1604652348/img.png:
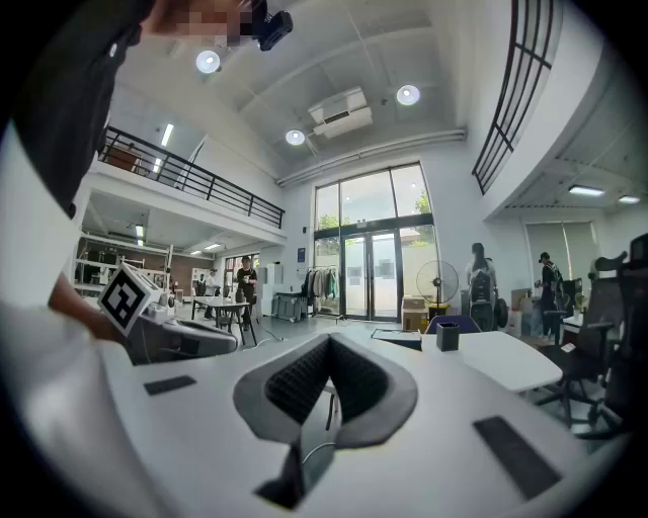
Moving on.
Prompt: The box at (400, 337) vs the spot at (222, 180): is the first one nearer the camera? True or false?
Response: true

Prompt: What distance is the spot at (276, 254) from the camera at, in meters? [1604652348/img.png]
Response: 5.46m

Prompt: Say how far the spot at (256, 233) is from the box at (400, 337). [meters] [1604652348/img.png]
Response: 4.39m

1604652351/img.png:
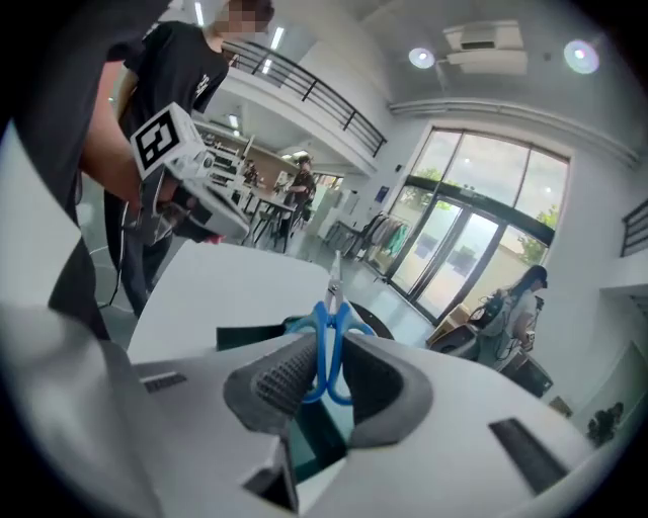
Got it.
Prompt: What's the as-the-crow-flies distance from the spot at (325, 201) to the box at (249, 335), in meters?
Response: 5.34m

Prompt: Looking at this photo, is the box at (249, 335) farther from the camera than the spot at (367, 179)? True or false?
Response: false

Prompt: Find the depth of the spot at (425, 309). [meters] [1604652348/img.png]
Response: 2.83m

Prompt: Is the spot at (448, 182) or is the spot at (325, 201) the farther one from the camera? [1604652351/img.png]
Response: the spot at (325, 201)

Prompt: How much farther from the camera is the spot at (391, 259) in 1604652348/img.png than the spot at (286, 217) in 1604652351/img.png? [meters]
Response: 1.55m

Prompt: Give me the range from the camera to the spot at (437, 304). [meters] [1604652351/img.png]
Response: 2.74m

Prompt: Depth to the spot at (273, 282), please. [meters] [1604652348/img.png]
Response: 4.95m

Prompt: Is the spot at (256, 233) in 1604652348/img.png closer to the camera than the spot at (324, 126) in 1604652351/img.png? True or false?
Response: false

